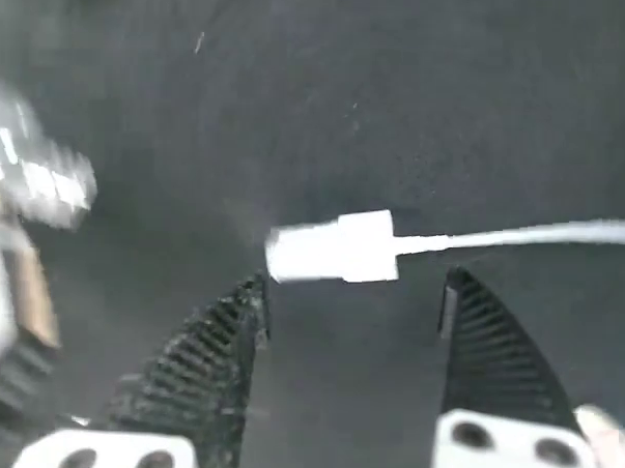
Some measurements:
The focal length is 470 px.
Question: depth of the surface at (409,156)
Answer: about 154 mm

Question: depth of the surface at (293,151)
Answer: about 153 mm

Question: depth of the surface at (467,151)
Answer: about 152 mm

Question: depth of the surface at (137,30)
Answer: about 137 mm

Question: depth of the surface at (195,116)
Answer: about 149 mm

